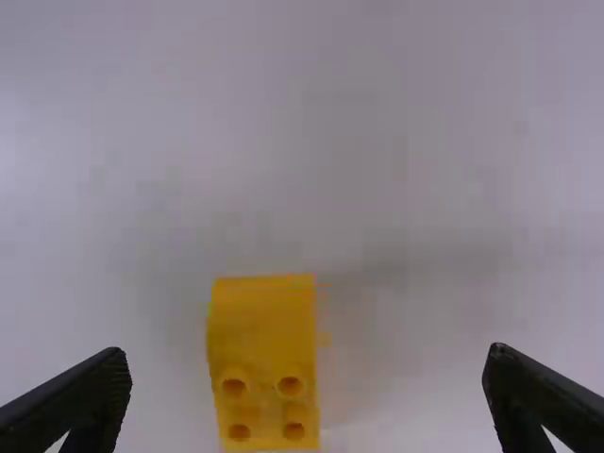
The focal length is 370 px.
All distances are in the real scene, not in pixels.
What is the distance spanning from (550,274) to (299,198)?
84mm

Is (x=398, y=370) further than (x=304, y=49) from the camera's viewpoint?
Yes

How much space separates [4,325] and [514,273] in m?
0.171

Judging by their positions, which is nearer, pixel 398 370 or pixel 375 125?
pixel 375 125

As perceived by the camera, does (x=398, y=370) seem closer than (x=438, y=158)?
No

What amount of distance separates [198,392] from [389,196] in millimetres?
96

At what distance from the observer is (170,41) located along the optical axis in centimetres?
9.9

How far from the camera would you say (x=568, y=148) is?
106 mm

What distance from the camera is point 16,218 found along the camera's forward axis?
0.373 ft

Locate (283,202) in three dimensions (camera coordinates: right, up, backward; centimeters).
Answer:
(-0.6, 0.9, -11.1)

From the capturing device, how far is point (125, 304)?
0.122m

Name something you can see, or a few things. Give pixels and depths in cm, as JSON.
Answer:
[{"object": "yellow block", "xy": [265, 363], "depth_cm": 10.0}]

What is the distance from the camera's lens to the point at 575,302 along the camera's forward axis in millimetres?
121

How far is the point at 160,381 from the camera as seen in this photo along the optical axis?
131 millimetres

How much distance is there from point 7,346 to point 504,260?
0.170 metres

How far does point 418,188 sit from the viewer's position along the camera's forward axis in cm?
11.0

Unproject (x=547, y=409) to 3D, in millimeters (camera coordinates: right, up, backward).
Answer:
(47, -34, -70)

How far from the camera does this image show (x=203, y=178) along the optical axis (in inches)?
4.31
